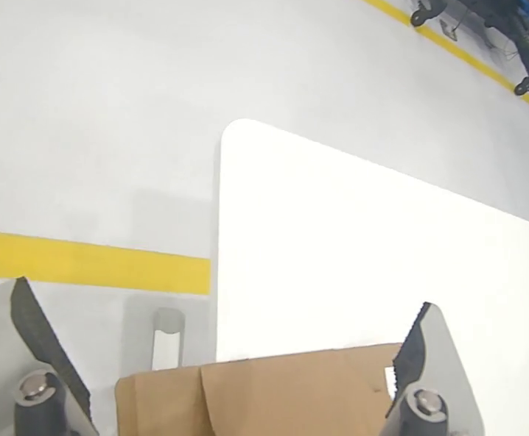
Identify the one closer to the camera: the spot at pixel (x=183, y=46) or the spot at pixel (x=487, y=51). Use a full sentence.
Weighing the spot at pixel (x=183, y=46) against the spot at pixel (x=487, y=51) for camera distance, the nearer is the spot at pixel (x=183, y=46).
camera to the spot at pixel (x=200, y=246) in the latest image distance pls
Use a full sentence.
The spot at pixel (x=200, y=246) in the latest image is at a depth of 0.936m.
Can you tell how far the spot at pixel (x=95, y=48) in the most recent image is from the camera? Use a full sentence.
From the look of it, the spot at pixel (x=95, y=48) in the most recent image is 1.026m from the camera.
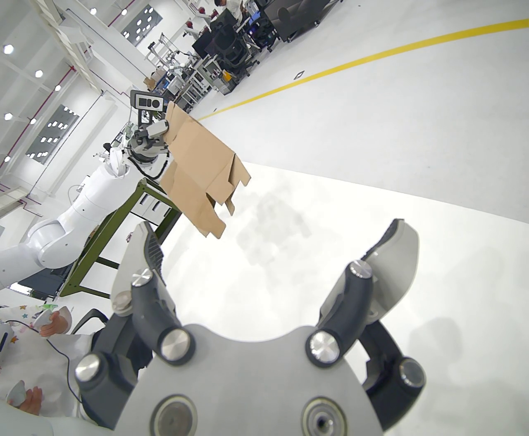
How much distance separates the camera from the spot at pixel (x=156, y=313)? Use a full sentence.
From the look of it, the spot at pixel (x=156, y=313) is 0.063m from the camera.
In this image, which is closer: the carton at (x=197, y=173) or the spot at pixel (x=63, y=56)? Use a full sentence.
Of the carton at (x=197, y=173) and the spot at pixel (x=63, y=56), the shallower in depth is the carton at (x=197, y=173).
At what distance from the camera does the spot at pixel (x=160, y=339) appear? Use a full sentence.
The depth of the spot at pixel (x=160, y=339) is 0.057m.
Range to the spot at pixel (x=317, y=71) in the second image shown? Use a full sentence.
Along the camera's viewing axis, the spot at pixel (x=317, y=71) in the second image shown is 2.099m out.
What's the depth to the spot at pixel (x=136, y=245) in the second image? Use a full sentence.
From where the picture was taken, the spot at pixel (x=136, y=245) in the second image is about 0.092m away.
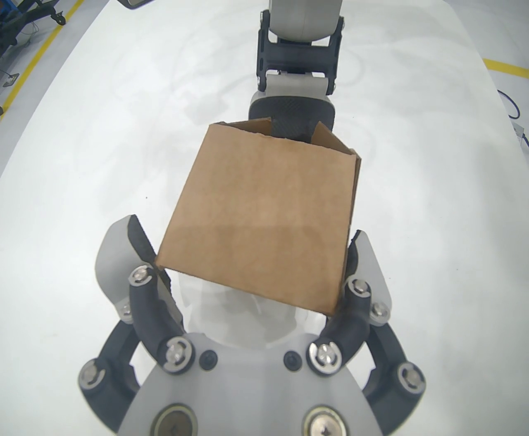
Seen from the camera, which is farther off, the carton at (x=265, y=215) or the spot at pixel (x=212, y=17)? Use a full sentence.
Between the carton at (x=265, y=215) and the spot at pixel (x=212, y=17), the object deeper in the scene is the spot at pixel (x=212, y=17).
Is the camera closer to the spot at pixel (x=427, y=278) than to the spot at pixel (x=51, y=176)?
yes
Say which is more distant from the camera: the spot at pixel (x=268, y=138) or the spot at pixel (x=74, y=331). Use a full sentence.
Measured from the camera, the farther of the spot at pixel (x=268, y=138) and the spot at pixel (x=74, y=331) is the spot at pixel (x=74, y=331).
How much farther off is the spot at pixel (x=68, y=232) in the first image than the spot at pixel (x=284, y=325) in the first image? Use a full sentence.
Behind the spot at pixel (x=284, y=325) in the first image, at a greater camera distance, sits the spot at pixel (x=68, y=232) in the first image, by 0.539m.
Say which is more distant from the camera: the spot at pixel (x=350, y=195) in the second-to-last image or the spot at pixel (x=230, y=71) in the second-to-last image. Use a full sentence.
Out of the spot at pixel (x=350, y=195) in the second-to-last image and the spot at pixel (x=230, y=71) in the second-to-last image, the one further from the camera is the spot at pixel (x=230, y=71) in the second-to-last image.
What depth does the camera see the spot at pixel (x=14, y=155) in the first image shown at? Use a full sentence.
The distance from the camera to the spot at pixel (x=14, y=155) in the first image shown comes out to 0.804m.
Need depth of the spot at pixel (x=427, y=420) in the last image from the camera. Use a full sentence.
From the look of it, the spot at pixel (x=427, y=420) in the last image is 0.124m from the camera.
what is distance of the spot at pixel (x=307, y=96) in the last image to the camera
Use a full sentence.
Seen from the camera, the spot at pixel (x=307, y=96) in the last image lies at a depth of 0.122m.
